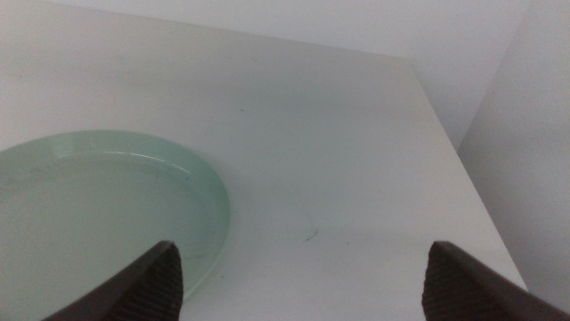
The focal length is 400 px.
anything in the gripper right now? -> No, the jaws are open with nothing between them.
What's the depth to point [201, 56]? -> 528 mm.
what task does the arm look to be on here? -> unclear, maybe approaching a green dish
From where this photo was taken, how far away is point [343, 99]? -> 492 mm.
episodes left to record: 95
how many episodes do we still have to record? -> There are 95 episodes left to record.
Between point [421, 102] and the mint-green bowl at [99, 214], which is further from where the shot was taken? -> Point [421, 102].
Which has the larger depth value, point [47, 207] or point [541, 185]? -> Point [541, 185].
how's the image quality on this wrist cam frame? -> dim, soft and a bit grainy
